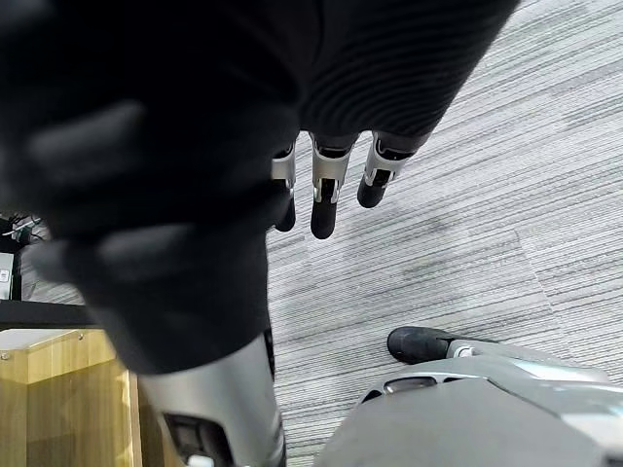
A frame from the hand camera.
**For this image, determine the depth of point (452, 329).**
48.4 centimeters

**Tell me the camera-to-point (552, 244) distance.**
45.5 centimeters

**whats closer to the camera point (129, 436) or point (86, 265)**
point (86, 265)

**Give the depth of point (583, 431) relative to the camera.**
10.0 centimeters

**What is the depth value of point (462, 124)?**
54.4 centimeters

